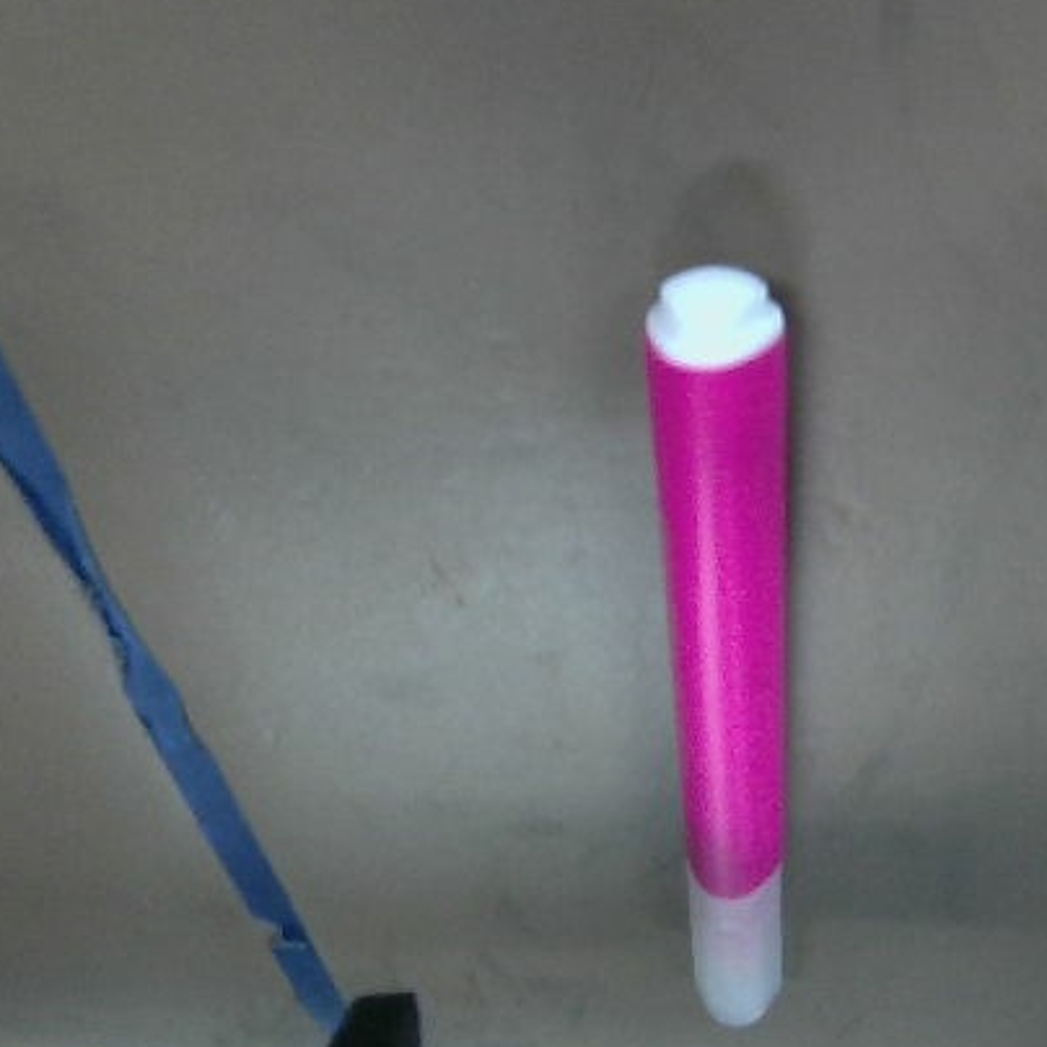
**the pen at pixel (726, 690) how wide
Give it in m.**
0.015 m

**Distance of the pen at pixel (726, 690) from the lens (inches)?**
6.3 in

